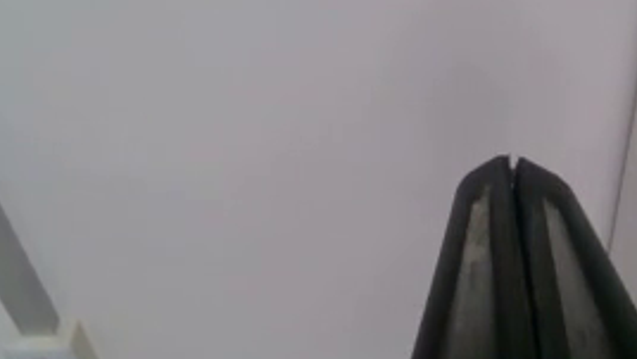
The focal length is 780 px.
Could you check if the spot at pixel 500,122 is closer to the camera than 1 m?
[A] Yes [B] No
=> [A] Yes
Could you check if the spot at pixel 476,77 is closer to the camera than 0.5 m?
[A] Yes [B] No
=> [B] No
Could you check if the spot at pixel 574,22 is closer to the camera than 0.4 m?
[A] Yes [B] No
=> [B] No
Could you check if the spot at pixel 27,322 is closer to the camera than 0.38 m?
[A] No [B] Yes
=> [A] No
Could you check if the spot at pixel 374,184 is closer to the camera than 1 m?
[A] Yes [B] No
=> [A] Yes
Could you check if the spot at pixel 291,108 is closer to the camera than 1.7 m?
[A] Yes [B] No
=> [A] Yes
need distance the spot at pixel 574,22 to the spot at pixel 500,122
[A] 0.027 m [B] 0.043 m [C] 0.110 m [D] 0.069 m
=> [C] 0.110 m
Is the spot at pixel 62,29 out past 0.9 m from the camera?
[A] No [B] Yes
=> [A] No
